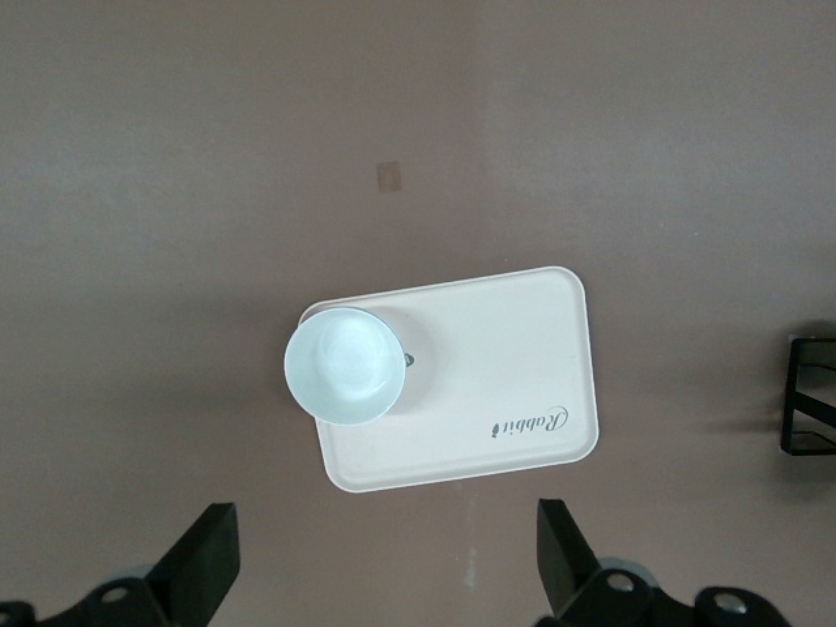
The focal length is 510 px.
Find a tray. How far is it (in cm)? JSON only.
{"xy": [498, 399], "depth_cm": 55.6}
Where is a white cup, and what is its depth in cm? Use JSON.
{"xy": [346, 362], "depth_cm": 53.4}
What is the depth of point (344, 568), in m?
0.596
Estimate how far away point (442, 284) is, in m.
0.536
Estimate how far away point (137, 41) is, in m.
0.498
